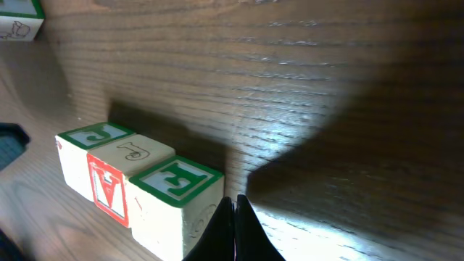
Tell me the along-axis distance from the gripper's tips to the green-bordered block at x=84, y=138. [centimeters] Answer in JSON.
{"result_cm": 3.5}
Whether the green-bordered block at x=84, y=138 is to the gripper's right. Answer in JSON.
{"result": false}
